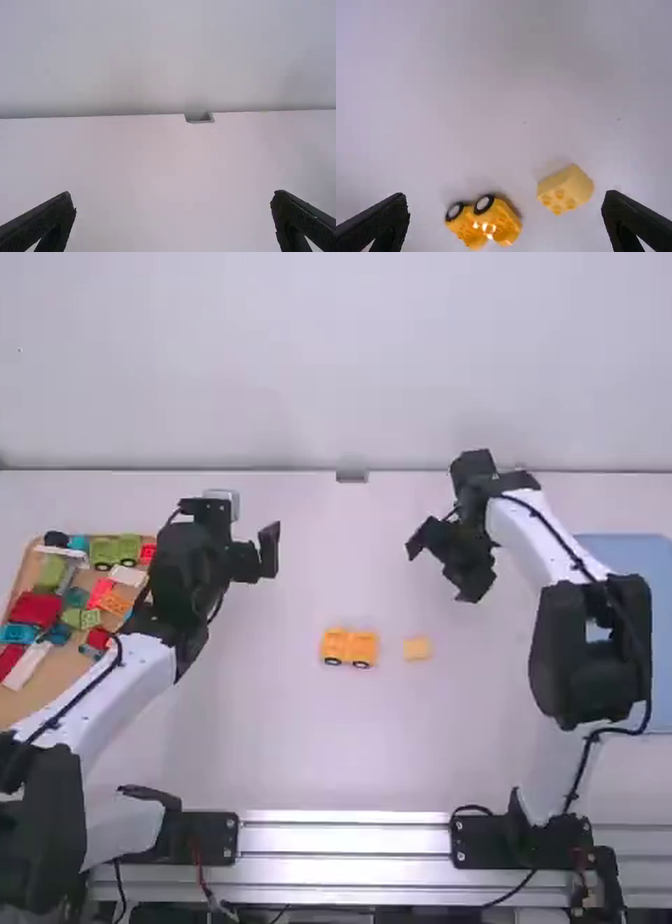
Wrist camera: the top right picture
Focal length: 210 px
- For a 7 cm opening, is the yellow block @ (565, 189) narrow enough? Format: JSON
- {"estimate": true}
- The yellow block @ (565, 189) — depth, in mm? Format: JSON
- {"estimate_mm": 193}
